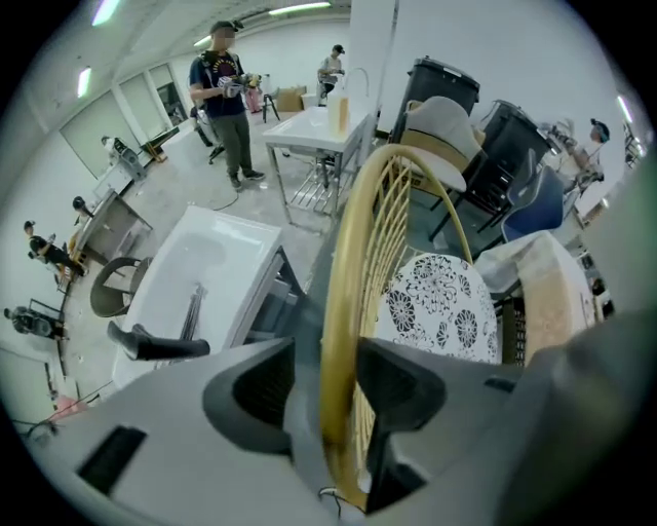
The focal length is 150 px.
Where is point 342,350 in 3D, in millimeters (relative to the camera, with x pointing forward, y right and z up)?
(70, 8, -44)

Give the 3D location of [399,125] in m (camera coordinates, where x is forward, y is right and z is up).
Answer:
(0.648, 0.415, 0.769)

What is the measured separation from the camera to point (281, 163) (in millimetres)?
1673

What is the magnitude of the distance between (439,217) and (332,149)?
3.405 feet

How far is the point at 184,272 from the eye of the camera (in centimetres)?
31.9

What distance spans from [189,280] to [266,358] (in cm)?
40.0

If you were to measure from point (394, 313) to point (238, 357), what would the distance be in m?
0.299

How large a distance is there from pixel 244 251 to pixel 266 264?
0.214 feet

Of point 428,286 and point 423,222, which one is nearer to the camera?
point 428,286

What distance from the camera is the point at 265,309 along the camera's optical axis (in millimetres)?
785

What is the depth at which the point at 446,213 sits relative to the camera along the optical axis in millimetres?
1115

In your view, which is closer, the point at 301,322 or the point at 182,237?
the point at 182,237

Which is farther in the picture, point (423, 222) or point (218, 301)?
point (423, 222)

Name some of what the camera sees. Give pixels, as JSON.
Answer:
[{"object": "smooth gold hoop", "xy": [343, 257]}]

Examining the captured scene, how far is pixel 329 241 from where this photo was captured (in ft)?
3.117

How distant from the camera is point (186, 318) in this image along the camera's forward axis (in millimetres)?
266

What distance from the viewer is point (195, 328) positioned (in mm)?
267

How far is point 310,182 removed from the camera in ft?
4.483
